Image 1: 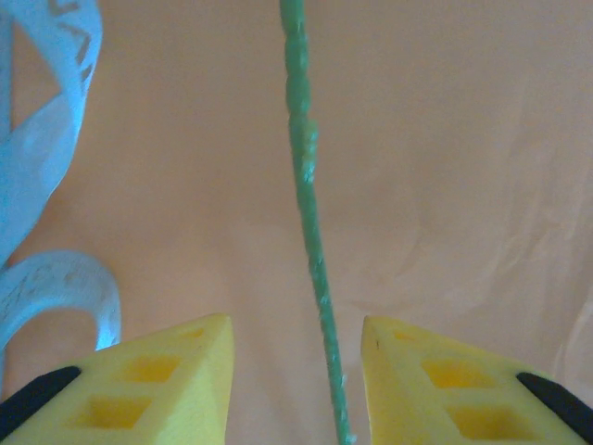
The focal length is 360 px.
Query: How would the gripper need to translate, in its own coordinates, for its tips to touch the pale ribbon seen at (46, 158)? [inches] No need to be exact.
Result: Left by 3in / up by 1in / forward by 1in.
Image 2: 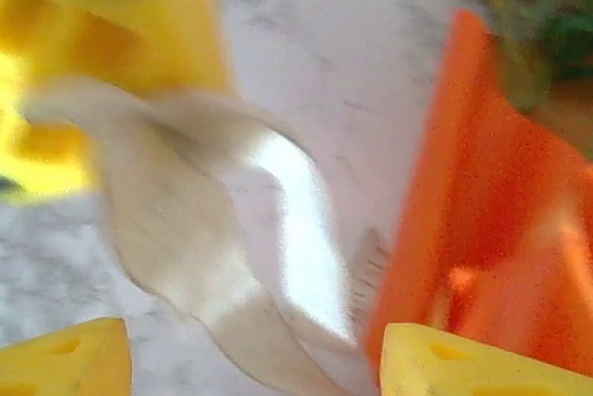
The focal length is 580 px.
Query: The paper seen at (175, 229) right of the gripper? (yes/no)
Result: No.
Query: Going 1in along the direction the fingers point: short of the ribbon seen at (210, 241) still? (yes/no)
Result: No.
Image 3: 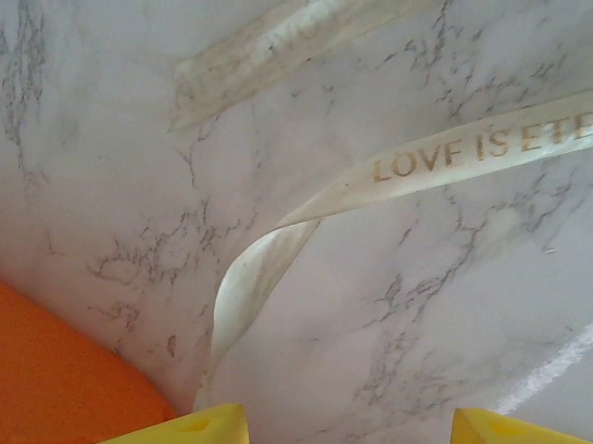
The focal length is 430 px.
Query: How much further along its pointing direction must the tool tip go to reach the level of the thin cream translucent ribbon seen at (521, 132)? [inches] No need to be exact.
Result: About 4in.
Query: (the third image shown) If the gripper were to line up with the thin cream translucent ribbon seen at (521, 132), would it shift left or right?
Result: Right.
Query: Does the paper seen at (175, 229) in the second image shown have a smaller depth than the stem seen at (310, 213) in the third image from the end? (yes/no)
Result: Yes.
